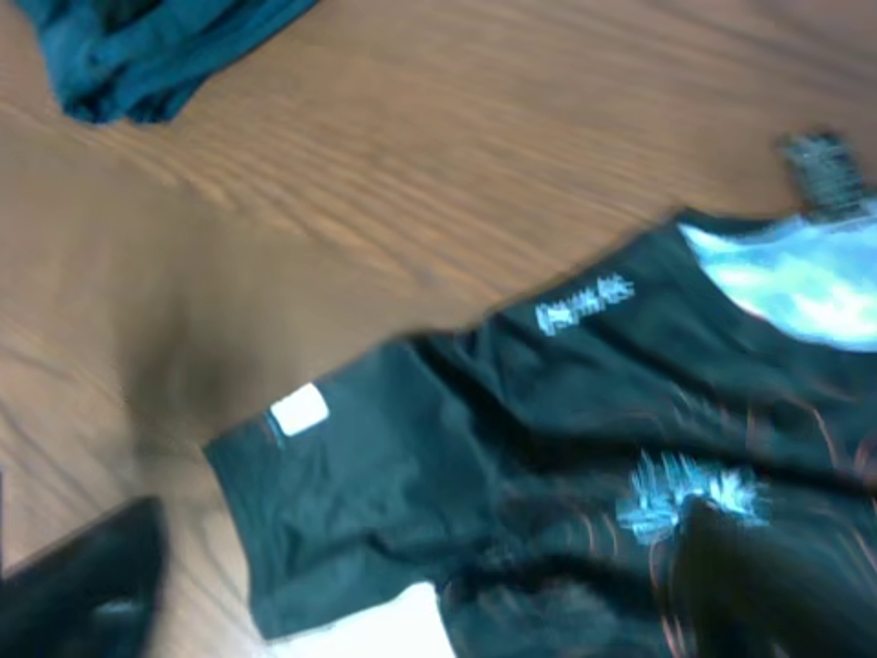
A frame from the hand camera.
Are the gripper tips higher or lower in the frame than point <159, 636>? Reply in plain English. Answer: The gripper tips are higher in the frame.
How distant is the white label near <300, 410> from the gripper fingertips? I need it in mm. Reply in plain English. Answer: Distance from the claw tips to the white label near <300, 410> is estimated at 332mm.
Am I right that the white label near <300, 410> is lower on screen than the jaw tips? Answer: No.
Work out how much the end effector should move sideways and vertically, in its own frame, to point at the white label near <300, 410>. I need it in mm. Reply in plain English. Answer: The in-plane displacement from the gripper axis to the white label near <300, 410> amounts to 84mm to the left and 155mm down.
